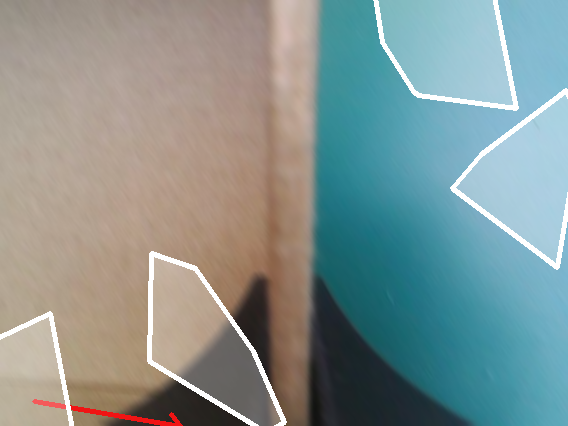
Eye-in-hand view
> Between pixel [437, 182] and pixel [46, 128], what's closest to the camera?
pixel [46, 128]
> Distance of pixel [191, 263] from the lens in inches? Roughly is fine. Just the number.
6
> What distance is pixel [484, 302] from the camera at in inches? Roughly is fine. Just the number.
12
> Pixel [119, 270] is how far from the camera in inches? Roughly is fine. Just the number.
6
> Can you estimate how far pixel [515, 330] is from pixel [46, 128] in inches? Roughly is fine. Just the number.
11
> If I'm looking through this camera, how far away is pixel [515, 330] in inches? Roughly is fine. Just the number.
11
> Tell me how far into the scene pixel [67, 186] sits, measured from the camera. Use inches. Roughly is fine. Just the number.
6
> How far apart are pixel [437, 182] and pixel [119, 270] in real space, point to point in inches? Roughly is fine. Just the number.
9
